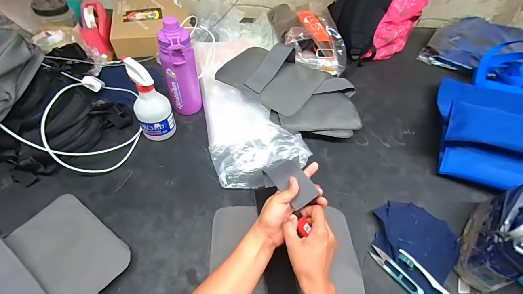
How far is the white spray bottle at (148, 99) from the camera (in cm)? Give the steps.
Endpoints: (130, 57), (165, 139)
Physical span ≈ 20.4 cm
Span in the image = sqrt((165 - 130)^2 + (139 - 57)^2) = 89 px
Focal length ≈ 250 px
Depth = focal length * physical span / span in the image = 250 * 20.4 / 89 = 57.3 cm
